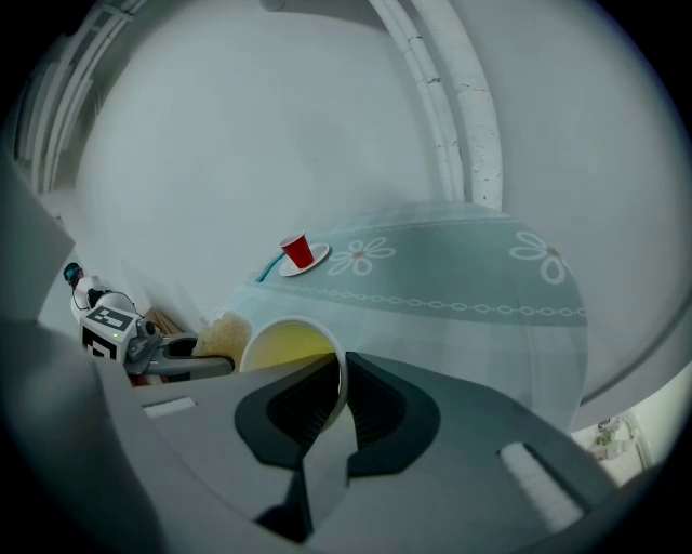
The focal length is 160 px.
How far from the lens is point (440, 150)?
0.425 m

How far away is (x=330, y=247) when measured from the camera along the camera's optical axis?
18.58 inches

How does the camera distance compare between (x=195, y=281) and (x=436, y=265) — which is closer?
(x=436, y=265)

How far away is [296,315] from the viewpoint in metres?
0.283

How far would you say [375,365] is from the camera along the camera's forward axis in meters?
0.088

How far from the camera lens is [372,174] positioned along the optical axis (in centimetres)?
74.0

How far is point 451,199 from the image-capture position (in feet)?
1.647

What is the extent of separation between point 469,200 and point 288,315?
591 mm

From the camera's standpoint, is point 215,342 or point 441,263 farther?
point 441,263

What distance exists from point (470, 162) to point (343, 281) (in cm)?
47.4

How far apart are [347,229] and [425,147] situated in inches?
25.74

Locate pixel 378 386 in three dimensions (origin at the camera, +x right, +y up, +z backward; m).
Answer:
(0.018, -0.057, -0.071)

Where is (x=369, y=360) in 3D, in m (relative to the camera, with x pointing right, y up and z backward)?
(0.016, -0.055, -0.094)

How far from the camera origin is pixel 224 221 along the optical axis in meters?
0.808

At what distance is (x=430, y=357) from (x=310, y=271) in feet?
1.040

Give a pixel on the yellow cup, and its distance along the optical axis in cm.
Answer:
(288, 347), 11.8 cm

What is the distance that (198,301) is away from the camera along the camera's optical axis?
43.05 inches

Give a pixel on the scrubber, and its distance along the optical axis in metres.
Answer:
(221,334), 0.166 metres

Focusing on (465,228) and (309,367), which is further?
(465,228)
